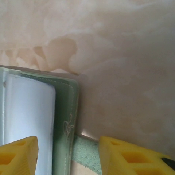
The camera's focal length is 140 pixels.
**tool tip to the small embossed flourish at (68, 127), distance please**
1.5cm.

